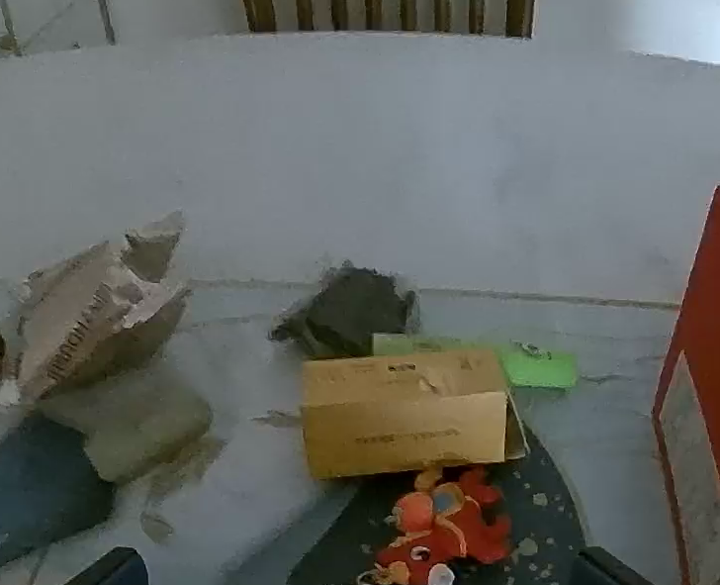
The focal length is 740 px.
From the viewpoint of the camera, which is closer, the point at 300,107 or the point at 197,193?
the point at 197,193

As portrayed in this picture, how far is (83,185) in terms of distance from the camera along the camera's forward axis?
1.407 feet

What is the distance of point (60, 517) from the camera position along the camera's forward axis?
252mm

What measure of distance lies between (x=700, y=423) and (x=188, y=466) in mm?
185

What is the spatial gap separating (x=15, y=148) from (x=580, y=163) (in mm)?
375

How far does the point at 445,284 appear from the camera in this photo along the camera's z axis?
1.098 feet

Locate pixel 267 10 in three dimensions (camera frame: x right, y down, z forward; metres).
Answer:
(-0.141, -0.437, 1.075)

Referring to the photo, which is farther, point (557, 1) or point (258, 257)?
point (557, 1)

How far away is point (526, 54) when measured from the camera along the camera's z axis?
51.4cm

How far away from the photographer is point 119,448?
10.29 inches

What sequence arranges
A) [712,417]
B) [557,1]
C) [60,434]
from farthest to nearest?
[557,1] → [60,434] → [712,417]

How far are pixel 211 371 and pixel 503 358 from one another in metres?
0.121

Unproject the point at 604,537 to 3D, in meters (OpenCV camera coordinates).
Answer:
(0.084, 0.082, 0.231)

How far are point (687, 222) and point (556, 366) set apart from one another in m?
0.147

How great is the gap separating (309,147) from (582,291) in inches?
7.47

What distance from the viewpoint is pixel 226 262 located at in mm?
358

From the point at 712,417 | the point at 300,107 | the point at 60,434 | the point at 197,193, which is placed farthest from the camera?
the point at 300,107

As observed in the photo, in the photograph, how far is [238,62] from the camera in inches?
20.99

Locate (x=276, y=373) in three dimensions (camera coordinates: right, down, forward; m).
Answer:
(-0.034, 0.033, 0.301)

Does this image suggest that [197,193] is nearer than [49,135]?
Yes

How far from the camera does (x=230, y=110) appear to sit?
477 millimetres

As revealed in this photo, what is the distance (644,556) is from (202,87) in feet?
1.389

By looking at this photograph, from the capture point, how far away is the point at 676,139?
1.392ft
